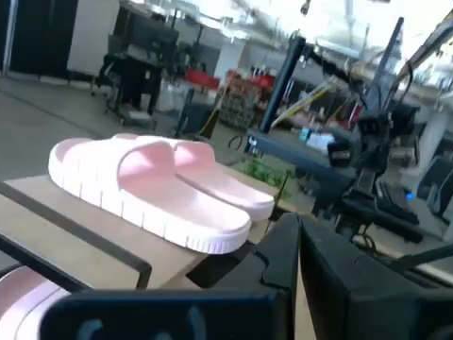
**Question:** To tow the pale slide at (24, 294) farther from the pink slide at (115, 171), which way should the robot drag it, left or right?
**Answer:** left

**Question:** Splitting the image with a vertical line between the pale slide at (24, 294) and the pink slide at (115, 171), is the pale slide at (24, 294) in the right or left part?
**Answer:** left

